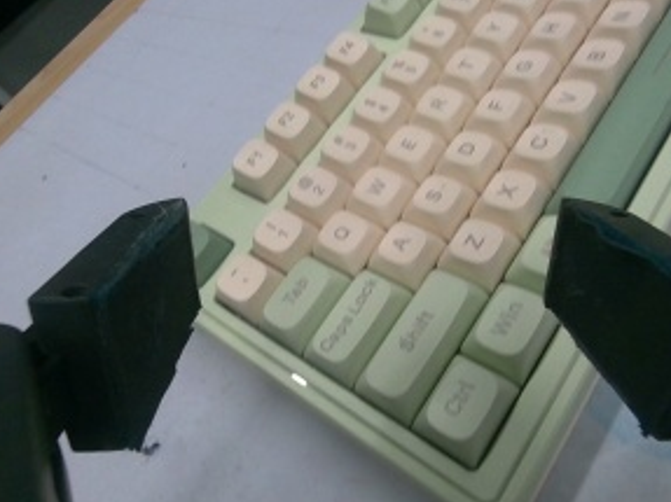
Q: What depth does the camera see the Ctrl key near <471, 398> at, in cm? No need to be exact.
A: 12 centimeters.
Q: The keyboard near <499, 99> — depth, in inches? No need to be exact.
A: 6 inches.
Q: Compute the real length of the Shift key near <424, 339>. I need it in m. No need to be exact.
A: 0.04 meters.
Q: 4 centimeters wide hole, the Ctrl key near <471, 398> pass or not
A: Yep.
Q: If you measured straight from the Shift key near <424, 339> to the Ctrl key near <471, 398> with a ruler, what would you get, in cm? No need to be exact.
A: 2 centimeters.
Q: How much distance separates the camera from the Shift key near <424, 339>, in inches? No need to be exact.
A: 5 inches.
